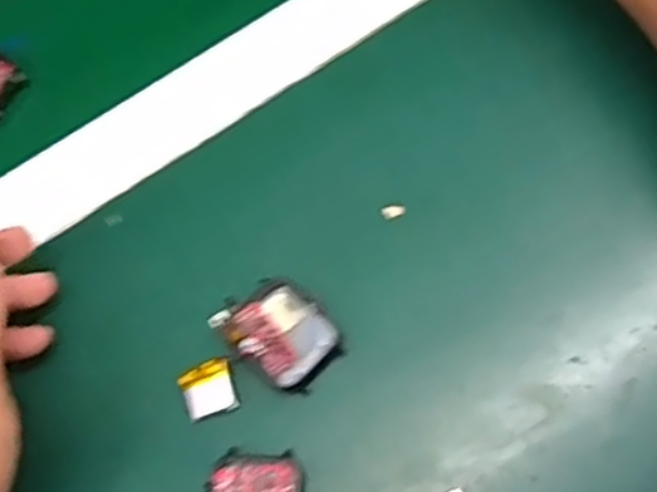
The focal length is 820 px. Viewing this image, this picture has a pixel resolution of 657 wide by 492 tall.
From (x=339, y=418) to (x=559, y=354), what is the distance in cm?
9.8

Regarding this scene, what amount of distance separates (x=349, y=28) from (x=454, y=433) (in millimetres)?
202

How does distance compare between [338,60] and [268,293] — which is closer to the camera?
[268,293]

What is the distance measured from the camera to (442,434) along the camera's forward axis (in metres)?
0.337

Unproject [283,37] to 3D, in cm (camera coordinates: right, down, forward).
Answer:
(-2.1, -10.2, 41.7)

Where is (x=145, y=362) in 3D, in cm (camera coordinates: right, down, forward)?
(-7.9, 5.2, 37.0)

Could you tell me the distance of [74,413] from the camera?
35.9cm

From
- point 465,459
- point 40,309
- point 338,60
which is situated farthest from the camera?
point 338,60

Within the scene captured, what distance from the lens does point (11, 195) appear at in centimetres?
39.0

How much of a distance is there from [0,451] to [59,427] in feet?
0.191

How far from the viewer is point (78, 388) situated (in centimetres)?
36.2

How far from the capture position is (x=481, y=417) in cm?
33.8

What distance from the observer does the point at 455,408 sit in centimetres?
34.1

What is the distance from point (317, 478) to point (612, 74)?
22.4cm

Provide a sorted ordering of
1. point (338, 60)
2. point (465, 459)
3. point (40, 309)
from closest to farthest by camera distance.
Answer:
point (465, 459), point (40, 309), point (338, 60)

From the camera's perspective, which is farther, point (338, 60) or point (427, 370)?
point (338, 60)

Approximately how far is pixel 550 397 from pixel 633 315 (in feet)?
0.170

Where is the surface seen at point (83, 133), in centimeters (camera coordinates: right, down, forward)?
(-11.3, -5.2, 40.9)

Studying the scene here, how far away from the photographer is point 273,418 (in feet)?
1.145

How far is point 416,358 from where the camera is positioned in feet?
1.152

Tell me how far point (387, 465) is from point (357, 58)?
7.63 inches

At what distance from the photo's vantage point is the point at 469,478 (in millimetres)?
329

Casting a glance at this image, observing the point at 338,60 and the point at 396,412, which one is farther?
the point at 338,60
